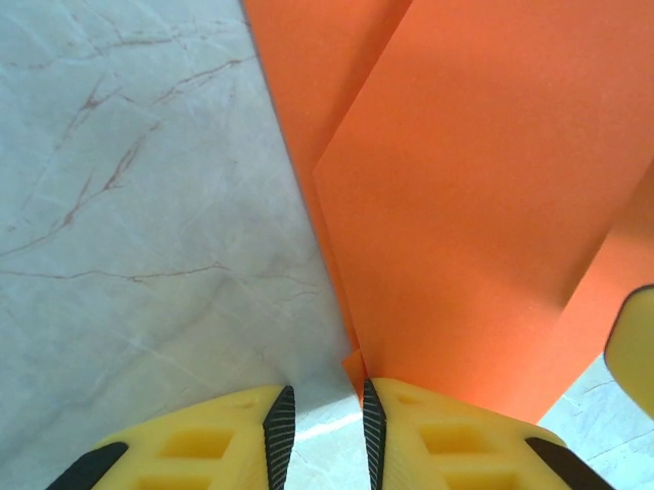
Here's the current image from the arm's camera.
Q: depth of the surface at (558,364) relative to the surface at (337,243), how much more
A: Around 1.8 inches.
Q: Judging from the image, how far is the surface at (243,395) from the surface at (290,353)?
A: Around 0.5 inches.
Q: Which is the far one, the surface at (18,183) or the surface at (290,353)?
A: The surface at (290,353).
Q: What's the camera depth reading for the surface at (325,380)?
A: Around 3.7 inches.
Q: In this picture, how far from the camera is the surface at (243,395)?
A: Around 3.1 inches.
Q: Please tell me the depth of the surface at (212,153) as seen from the camera.
A: Around 2.7 inches.
Q: Estimate the real-world distance between the surface at (558,364) and the surface at (18,183).
A: Around 5.8 inches.
